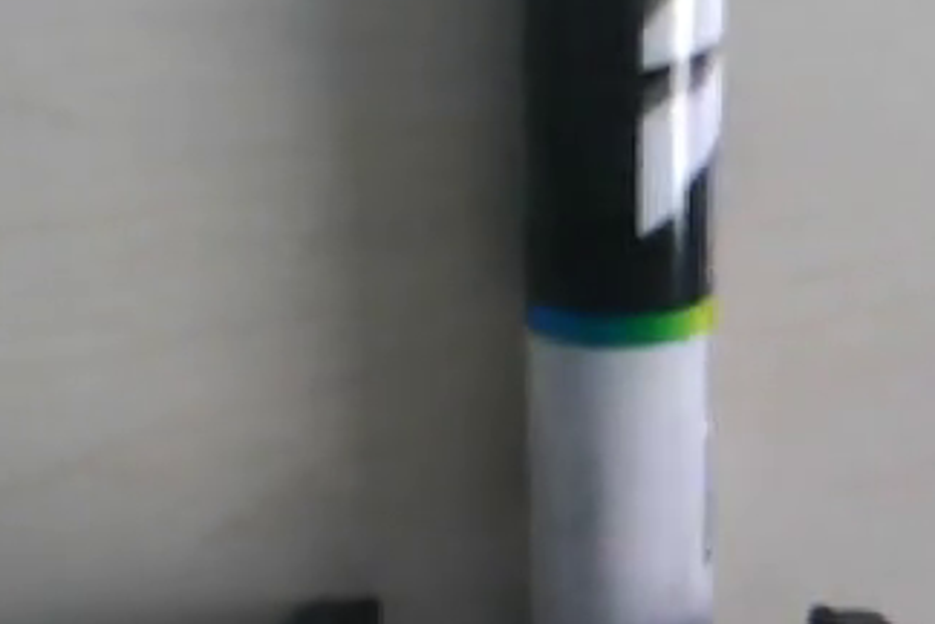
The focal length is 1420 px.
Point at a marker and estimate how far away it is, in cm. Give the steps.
Position in the image: (624, 576)
Edges: (530, 390), (709, 387)
Span in the image = sqrt((709 - 530)^2 + (390 - 387)^2) = 179 px
True span: about 1.4 cm
Depth = focal length * true span / span in the image = 1420 * 1.4 / 179 = 11.1 cm
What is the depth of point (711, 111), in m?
0.104
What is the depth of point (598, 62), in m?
0.099
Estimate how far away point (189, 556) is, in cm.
11.7
